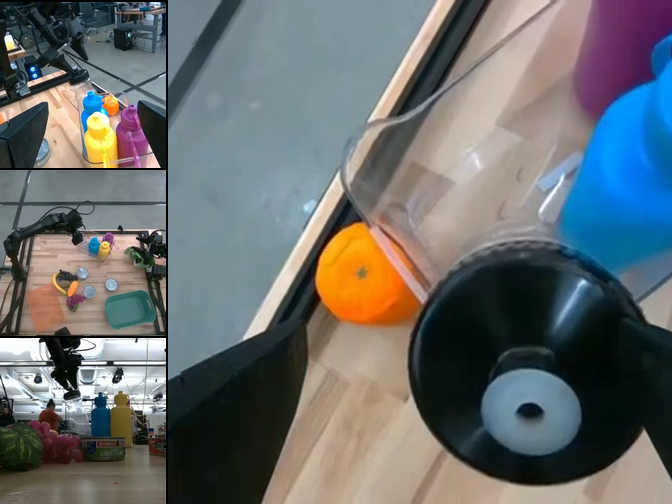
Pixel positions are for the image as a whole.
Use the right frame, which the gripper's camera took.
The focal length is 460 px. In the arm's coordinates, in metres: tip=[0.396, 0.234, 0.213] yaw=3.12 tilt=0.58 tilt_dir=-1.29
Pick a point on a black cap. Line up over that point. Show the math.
Black cap: pixel (528, 374)
Spot straight below the gripper: (470, 337)
Offset right in the picture ≈ 0.015 m
Offset up in the picture ≈ -0.009 m
Picture right, in the arm's axes = (cos(yaw), sin(yaw)) = (cos(3.12), sin(3.12)) = (-1.000, 0.022)
Picture up, in the arm's axes = (-sin(yaw), cos(yaw)) = (-0.022, -1.000)
Move = offset right · picture right + offset up · picture up = 0.015 · (-1.000, 0.022) + (-0.009) · (-0.022, -1.000) = (-0.015, 0.009) m
Target = tip + move = (0.396, 0.234) + (-0.015, 0.009) = (0.381, 0.243) m
Length of the move = √((-0.015)² + 0.009²) = 0.017 m
Lined up before moving (within 0.02 m)? 0.017 < 0.02, so yes
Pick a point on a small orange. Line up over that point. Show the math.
Small orange: pixel (362, 275)
Spot straight below the gripper: (470, 337)
Offset right in the picture ≈ -0.085 m
Offset up in the picture ≈ 0.044 m
Picture right, in the arm's axes = (cos(yaw), sin(yaw)) = (cos(3.12), sin(3.12)) = (-1.000, 0.022)
Picture up, in the arm's axes = (-sin(yaw), cos(yaw)) = (-0.022, -1.000)
Move = offset right · picture right + offset up · picture up = -0.085 · (-1.000, 0.022) + 0.044 · (-0.022, -1.000) = (0.084, -0.046) m
Target = tip + move = (0.396, 0.234) + (0.084, -0.046) = (0.480, 0.188) m
Length of the move = √(0.084² + (-0.046)²) = 0.096 m
Lined up before moving (within 0.02 m)? 0.096 ≥ 0.02, so no
